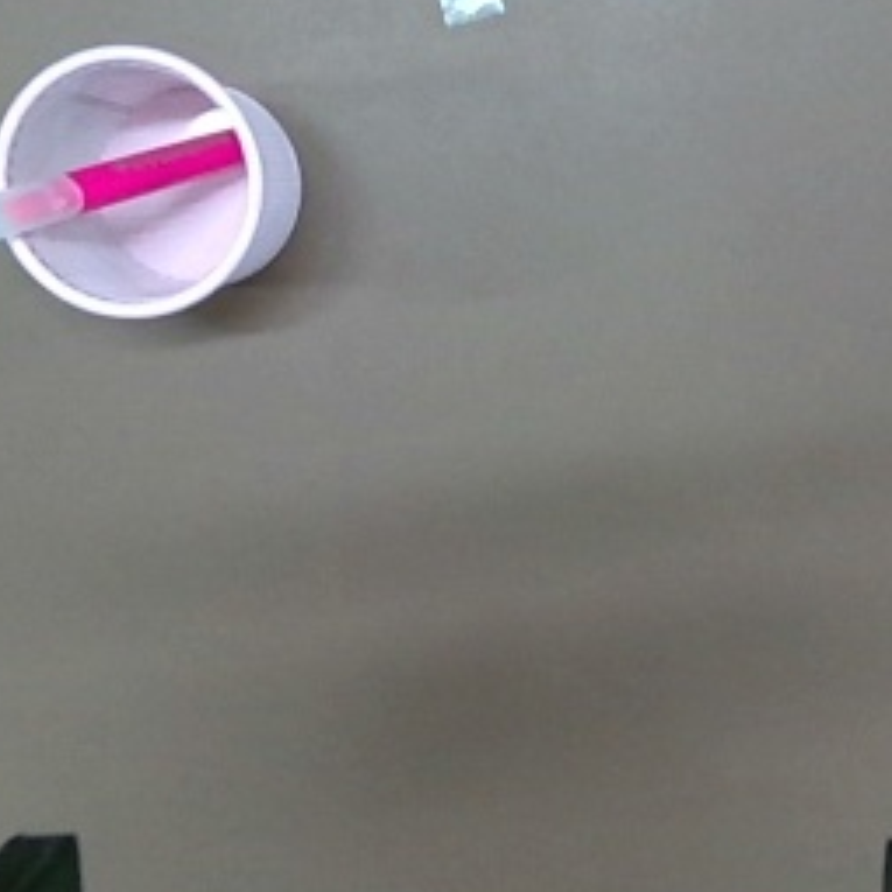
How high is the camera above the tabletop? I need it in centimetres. 54.8 centimetres.
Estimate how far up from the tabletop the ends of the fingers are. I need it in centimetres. 39.3 centimetres.
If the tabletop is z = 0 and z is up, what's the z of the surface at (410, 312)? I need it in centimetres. 0.0 centimetres.
